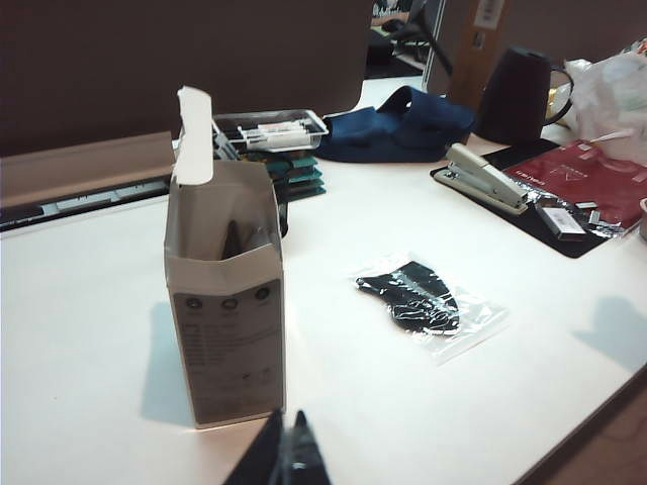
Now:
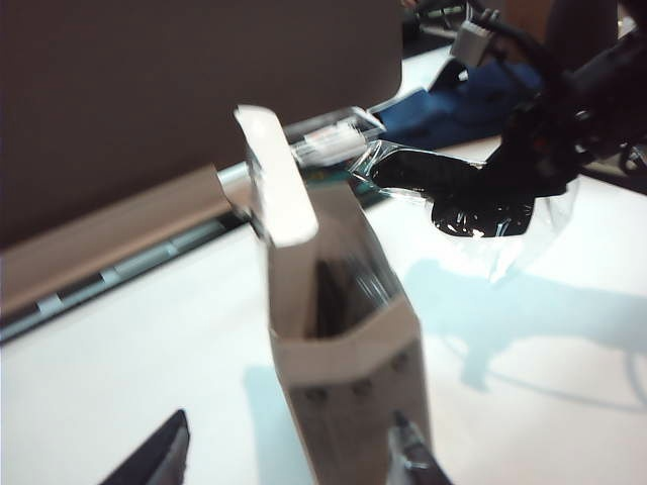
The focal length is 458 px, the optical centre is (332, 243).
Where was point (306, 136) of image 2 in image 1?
[260, 126]
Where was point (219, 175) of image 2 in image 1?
[173, 143]
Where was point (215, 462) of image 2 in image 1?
[111, 370]
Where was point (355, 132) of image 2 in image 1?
[303, 132]
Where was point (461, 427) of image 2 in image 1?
[319, 376]
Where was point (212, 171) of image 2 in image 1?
[168, 138]
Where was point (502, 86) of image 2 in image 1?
[437, 121]
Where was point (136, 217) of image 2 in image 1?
[88, 162]
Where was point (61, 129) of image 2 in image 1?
[34, 67]
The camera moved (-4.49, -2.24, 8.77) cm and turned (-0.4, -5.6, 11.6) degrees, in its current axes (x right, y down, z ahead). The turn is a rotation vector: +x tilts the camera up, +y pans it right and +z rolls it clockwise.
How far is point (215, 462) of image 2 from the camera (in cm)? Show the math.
Match in image 1: (111, 370)
Lens distortion: small
Without the rotation = (111, 370) rotated by (0.4, 5.6, -11.6) degrees = (192, 398)
Shift in y = 398 - 462 = -64 px
Pixels from centre = 398 - 243 = 155 px
Depth = (focal length * move down - pixels from centre * move ahead) / shift = (458 * (-2.24) - 155 * 8.77) / (-64) = (-1025.92 - 1359.35) / (-64) = -2385.27 / (-64) = 37.3 cm
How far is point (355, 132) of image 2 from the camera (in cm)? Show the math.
Match in image 1: (303, 132)
Lens distortion: small
Without the rotation = (303, 132) rotated by (0.4, 5.6, -11.6) degrees = (325, 133)
Shift in x = 325 - 355 = -30 px
Pixels from centre = 325 - 332 = -7 px
Depth = (focal length * move right - pixels from centre * move ahead) / shift = (458 * (-4.49) - (-7) * 8.77) / (-30) = (-2056.42 - (-61.39)) / (-30) = -1995.03 / (-30) = 66.5 cm
